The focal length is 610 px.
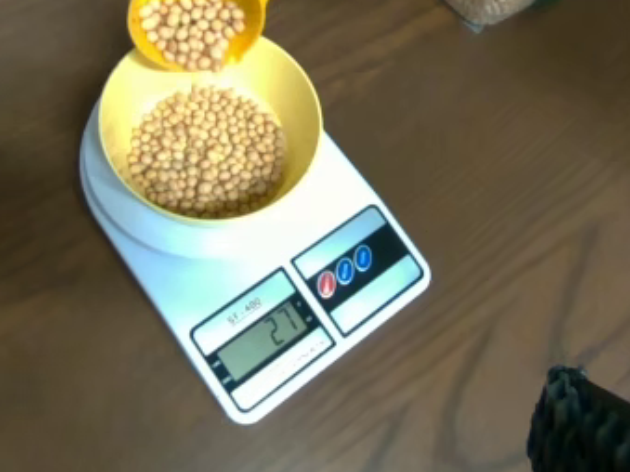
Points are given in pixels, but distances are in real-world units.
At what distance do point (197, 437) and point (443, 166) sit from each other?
242mm

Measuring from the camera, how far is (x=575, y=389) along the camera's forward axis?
3.80 inches

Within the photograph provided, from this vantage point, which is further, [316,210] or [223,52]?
[316,210]

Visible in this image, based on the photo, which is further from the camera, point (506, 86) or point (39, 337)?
point (506, 86)

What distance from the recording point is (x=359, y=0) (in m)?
0.47

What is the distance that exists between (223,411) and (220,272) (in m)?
0.08

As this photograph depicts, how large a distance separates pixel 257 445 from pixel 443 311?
0.14m

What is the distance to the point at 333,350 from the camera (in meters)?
0.36

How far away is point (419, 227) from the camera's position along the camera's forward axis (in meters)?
0.41

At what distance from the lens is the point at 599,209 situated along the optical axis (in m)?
0.45

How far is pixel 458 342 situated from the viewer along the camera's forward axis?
1.284 feet

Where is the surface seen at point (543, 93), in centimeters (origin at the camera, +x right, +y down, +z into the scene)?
(17.2, -10.9, 47.1)

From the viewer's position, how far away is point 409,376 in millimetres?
378

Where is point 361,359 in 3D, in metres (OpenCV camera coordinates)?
(0.027, 0.074, 0.375)

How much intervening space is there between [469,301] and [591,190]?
133mm

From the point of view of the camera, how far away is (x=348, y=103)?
0.43m

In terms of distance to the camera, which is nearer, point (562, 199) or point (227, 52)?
point (227, 52)
